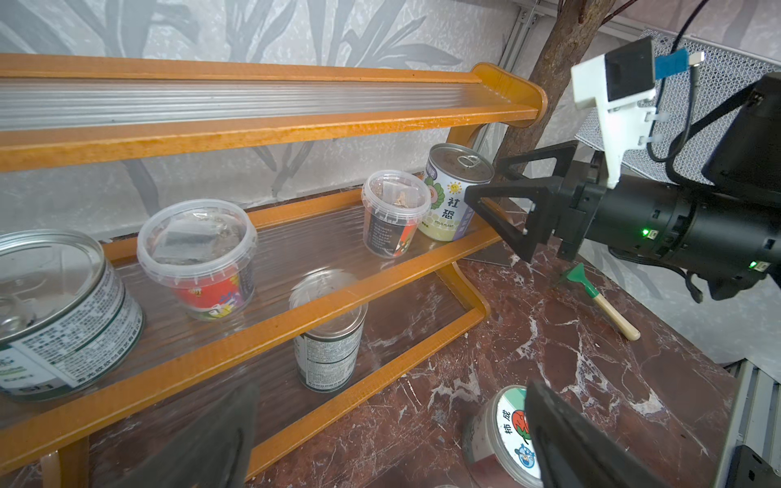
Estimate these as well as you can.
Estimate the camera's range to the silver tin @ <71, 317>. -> 147 millimeters
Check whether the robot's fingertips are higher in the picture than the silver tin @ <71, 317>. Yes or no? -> No
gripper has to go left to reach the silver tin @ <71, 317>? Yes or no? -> Yes
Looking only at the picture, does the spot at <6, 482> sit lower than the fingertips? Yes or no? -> Yes
